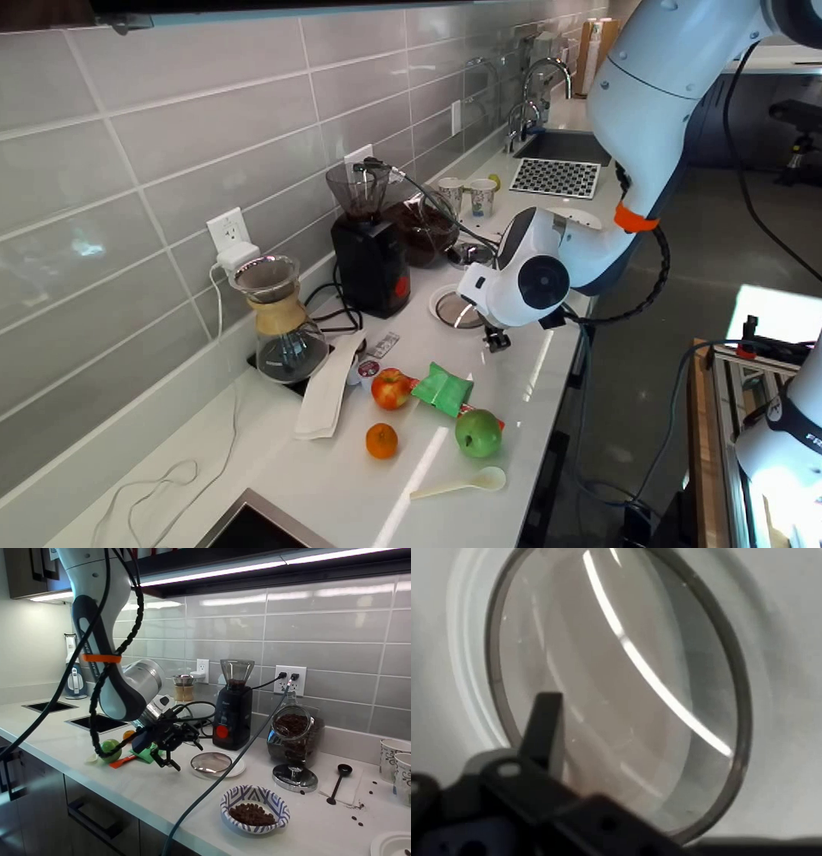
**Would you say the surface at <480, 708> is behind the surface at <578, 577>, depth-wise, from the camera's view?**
Yes

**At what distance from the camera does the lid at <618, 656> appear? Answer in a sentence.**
The depth of the lid at <618, 656> is 23.5cm.

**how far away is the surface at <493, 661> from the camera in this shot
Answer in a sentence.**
From the lens, the surface at <493, 661> is about 27.1cm away.

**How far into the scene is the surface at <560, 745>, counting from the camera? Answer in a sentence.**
The surface at <560, 745> lies at roughly 14.5cm from the camera.

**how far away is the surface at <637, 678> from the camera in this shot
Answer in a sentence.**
Seen from the camera, the surface at <637, 678> lies at a depth of 23.2cm.

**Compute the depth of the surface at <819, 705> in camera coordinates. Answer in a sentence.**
The estimated depth of the surface at <819, 705> from the camera is 18.6cm.

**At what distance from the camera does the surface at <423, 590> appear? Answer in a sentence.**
The depth of the surface at <423, 590> is 33.1cm.

